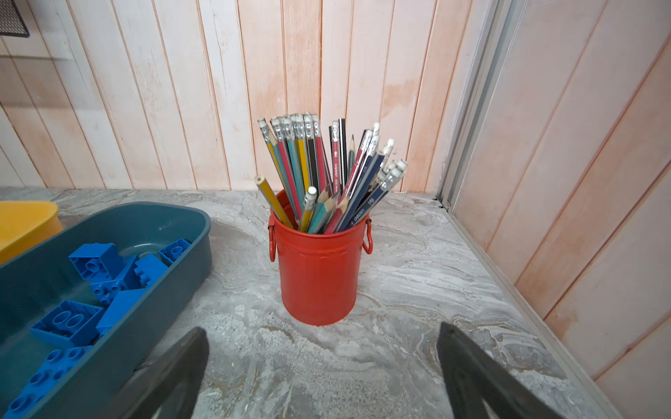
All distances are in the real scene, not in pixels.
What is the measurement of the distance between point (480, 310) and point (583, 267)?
0.404 feet

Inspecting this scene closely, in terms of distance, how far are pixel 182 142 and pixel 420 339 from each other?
20.84 inches

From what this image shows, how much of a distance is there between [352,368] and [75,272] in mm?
331

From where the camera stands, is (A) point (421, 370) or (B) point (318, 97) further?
(B) point (318, 97)

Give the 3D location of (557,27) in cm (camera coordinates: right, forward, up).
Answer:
(29.6, 29.0, 20.7)

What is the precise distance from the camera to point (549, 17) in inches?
11.81

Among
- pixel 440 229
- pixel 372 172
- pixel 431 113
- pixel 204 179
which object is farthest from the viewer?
pixel 204 179

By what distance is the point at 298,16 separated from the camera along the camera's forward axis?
0.395 meters

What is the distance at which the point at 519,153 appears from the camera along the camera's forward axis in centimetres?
34.6

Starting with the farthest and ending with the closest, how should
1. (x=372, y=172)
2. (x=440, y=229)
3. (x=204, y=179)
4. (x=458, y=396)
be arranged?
(x=204, y=179) → (x=440, y=229) → (x=372, y=172) → (x=458, y=396)

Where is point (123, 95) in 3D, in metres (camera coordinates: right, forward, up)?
(-0.378, 0.454, 0.202)

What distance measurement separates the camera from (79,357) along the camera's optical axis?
0.658 ft

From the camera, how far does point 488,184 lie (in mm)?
410

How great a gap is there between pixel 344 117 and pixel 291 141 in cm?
29.5

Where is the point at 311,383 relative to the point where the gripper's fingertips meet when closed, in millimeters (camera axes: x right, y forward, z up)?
(-5, 113, -97)

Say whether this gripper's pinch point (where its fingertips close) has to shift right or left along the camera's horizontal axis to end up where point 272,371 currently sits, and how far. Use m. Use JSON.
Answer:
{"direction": "left", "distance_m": 0.041}

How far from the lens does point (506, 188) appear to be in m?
0.373

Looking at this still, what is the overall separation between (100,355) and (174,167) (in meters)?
0.425

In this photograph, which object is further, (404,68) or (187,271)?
(404,68)

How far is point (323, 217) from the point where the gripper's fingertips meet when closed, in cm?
8.8

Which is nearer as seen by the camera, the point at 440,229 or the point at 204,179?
the point at 440,229

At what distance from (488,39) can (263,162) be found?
450 mm

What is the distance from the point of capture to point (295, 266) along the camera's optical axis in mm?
215

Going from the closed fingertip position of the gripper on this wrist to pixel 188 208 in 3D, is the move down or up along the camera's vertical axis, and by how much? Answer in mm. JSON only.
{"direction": "up", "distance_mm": 47}

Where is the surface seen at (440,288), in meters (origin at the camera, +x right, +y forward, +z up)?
(0.152, 0.292, -0.096)

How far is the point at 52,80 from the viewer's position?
0.443 m

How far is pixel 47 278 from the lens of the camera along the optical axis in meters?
0.252
